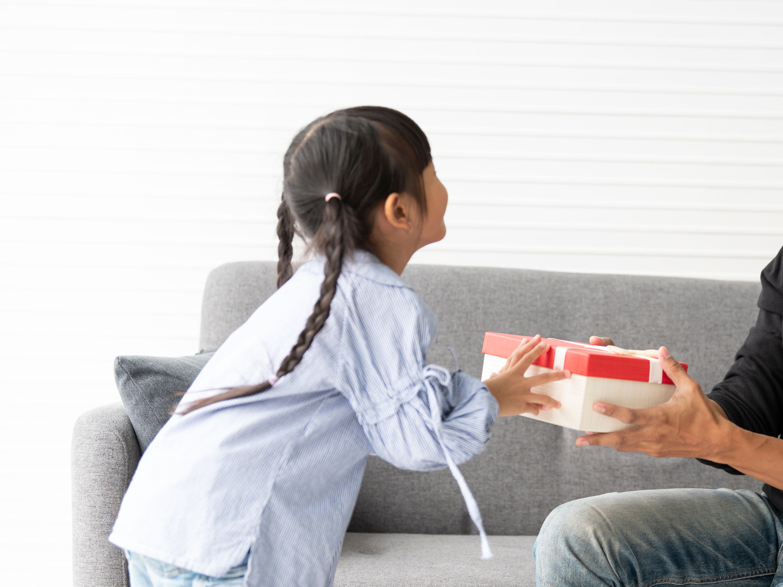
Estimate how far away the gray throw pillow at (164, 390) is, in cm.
279.2
